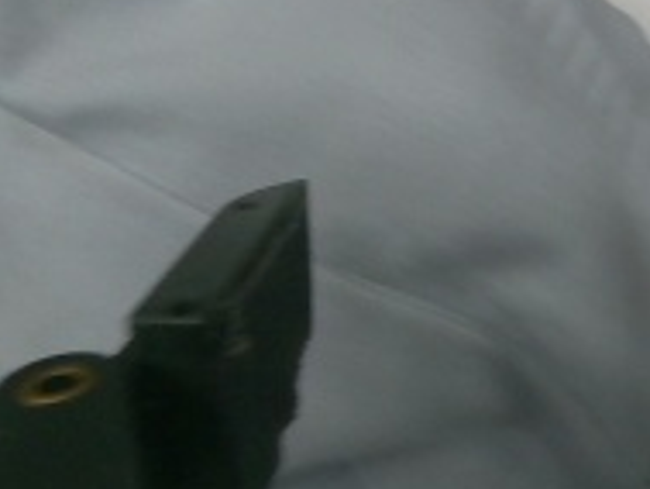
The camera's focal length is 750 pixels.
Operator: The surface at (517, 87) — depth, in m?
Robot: Approximately 0.186 m.
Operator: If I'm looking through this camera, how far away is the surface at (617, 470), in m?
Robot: Approximately 0.155 m.
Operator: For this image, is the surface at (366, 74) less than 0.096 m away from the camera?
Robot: No.
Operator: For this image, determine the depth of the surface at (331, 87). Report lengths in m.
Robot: Approximately 0.188 m.
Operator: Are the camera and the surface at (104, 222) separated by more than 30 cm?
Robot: No.
